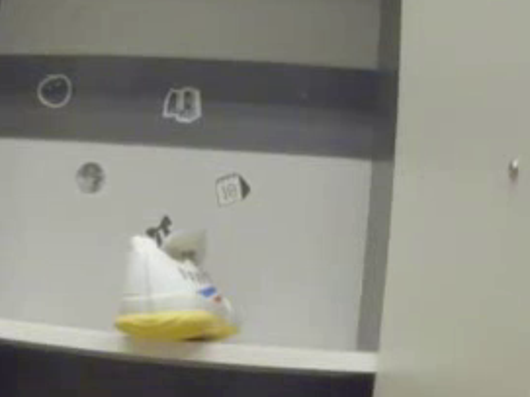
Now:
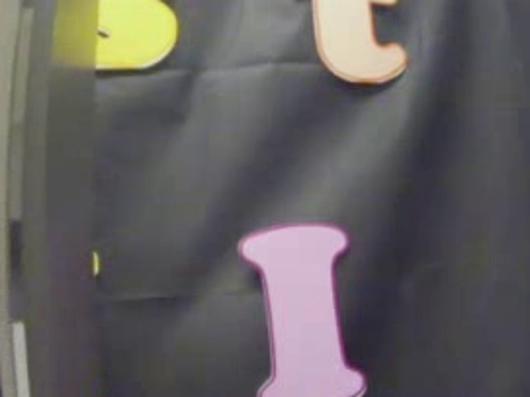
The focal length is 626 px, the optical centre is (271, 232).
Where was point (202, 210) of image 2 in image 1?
hidden
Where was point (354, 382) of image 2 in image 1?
out of view
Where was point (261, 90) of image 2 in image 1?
hidden
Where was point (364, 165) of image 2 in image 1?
out of view
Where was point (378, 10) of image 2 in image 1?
out of view
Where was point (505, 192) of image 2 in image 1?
out of view
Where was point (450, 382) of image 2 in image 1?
out of view
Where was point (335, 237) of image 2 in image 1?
out of view
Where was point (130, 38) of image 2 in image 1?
out of view
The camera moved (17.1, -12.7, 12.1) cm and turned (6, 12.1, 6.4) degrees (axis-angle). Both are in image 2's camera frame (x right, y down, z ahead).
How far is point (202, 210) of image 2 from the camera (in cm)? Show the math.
In image 1: hidden, so can't triangulate
Depth by eye ≈ 98.3 cm
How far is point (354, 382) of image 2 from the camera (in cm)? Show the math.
In image 1: out of view, so can't triangulate
Depth by eye ≈ 95.4 cm
